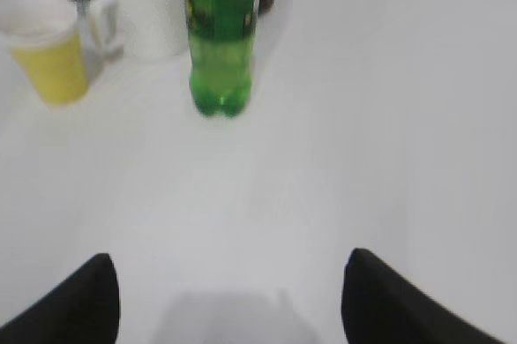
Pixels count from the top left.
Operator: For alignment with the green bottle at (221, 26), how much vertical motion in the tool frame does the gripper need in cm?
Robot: up 5.6
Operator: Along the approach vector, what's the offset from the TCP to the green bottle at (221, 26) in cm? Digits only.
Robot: 21.5
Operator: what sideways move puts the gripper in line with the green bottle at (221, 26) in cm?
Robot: left 0.4
